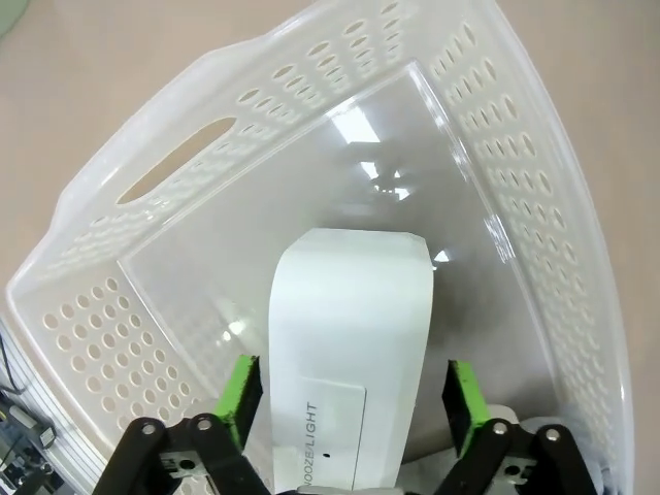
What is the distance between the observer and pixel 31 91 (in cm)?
17.8

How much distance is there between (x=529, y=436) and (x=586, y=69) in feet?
0.542

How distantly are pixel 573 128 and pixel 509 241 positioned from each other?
6.5 centimetres

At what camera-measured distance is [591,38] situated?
0.131 metres

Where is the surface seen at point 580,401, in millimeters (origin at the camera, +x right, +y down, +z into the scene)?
(120, 71, 141)

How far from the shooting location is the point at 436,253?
0.170 metres

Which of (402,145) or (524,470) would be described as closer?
(524,470)

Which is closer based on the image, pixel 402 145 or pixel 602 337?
pixel 602 337

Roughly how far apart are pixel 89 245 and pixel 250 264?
3.16 inches

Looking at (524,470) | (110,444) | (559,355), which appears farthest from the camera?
(559,355)

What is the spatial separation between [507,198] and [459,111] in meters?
0.040

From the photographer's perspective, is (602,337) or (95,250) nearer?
(602,337)

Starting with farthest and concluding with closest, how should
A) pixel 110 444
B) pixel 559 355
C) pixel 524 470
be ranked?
1. pixel 559 355
2. pixel 110 444
3. pixel 524 470

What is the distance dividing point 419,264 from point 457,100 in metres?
0.072

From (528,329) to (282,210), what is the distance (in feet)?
0.456

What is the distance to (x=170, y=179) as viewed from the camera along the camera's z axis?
0.136m

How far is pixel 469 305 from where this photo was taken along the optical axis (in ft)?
0.573

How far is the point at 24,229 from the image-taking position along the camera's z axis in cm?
20.7

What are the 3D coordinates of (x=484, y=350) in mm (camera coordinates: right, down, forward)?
(80, 50, 180)

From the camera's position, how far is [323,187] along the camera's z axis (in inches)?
6.68

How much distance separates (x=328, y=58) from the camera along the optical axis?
111 mm

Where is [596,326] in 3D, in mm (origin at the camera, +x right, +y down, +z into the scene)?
(87, 24, 99)

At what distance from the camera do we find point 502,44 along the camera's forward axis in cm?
7.6
